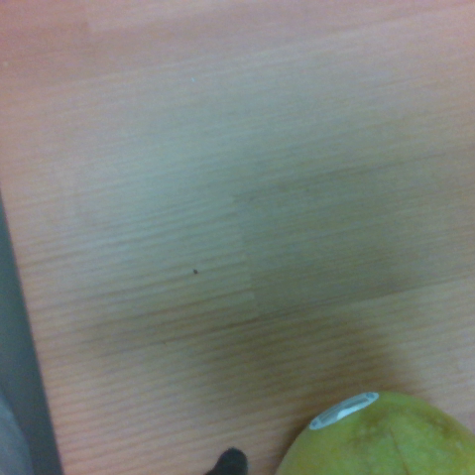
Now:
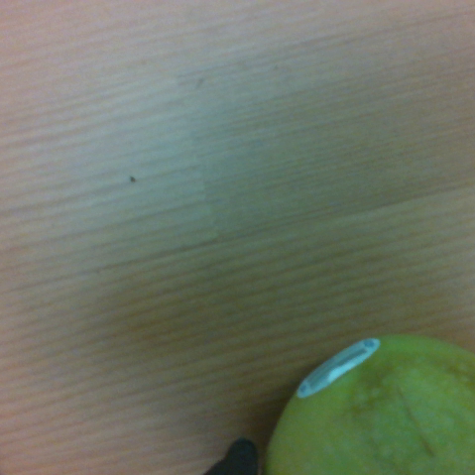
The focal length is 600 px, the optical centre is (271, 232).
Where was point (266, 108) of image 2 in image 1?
[299, 219]
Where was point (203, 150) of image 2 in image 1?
[250, 249]
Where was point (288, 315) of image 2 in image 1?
[312, 380]
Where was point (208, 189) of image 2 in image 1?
[253, 280]
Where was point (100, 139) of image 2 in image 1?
[172, 240]
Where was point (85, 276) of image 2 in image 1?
[155, 346]
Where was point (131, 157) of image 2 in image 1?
[194, 254]
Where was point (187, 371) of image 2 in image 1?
[232, 424]
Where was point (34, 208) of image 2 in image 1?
[118, 293]
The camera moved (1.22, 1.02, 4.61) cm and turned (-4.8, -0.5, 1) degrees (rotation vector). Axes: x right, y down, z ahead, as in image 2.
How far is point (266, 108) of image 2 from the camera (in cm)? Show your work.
Same point in image 1: (299, 219)
Lens distortion: small
With the camera's turn undone = (299, 219) rotated by (4.8, 0.5, -1) degrees = (304, 168)
Parallax in y = 168 - 108 = 60 px
Pixels from centre = 168 - 232 = -64 px
Depth = (focal length × move down - pixels from centre × move ahead) / parallax = (600 × 1.02 - (-64) × 4.61) / 60 = (612 - (-295.04)) / 60 = 907.04 / 60 = 15.1 cm
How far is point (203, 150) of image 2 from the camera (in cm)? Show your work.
Same point in image 1: (250, 249)
Lens distortion: small
With the camera's turn undone = (250, 249) rotated by (4.8, 0.5, -1) degrees = (255, 199)
Parallax in x = 255 - 203 = 52 px
Pixels from centre = 255 - 271 = -16 px
Depth = (focal length × move right - pixels from centre × move ahead) / parallax = (600 × 1.22 - (-16) × 4.61) / 52 = (732 - (-73.76)) / 52 = 805.76 / 52 = 15.5 cm
